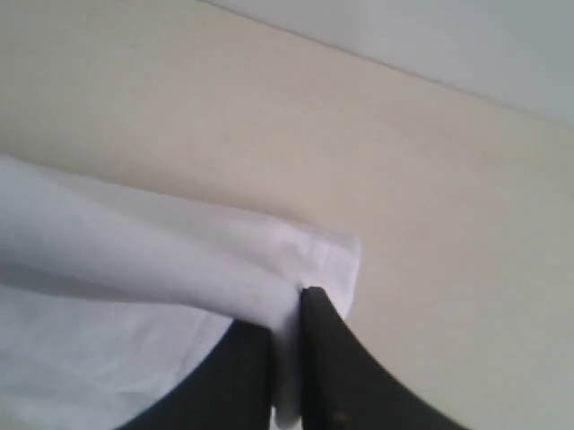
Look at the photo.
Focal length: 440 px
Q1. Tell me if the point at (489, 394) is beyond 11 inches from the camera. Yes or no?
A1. no

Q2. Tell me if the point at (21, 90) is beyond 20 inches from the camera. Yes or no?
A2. no

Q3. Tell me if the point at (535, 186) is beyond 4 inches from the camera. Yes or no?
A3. yes

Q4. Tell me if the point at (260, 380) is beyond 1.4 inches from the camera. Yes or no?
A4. yes

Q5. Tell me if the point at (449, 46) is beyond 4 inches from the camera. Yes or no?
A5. yes

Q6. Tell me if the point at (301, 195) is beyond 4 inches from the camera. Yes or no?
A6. yes

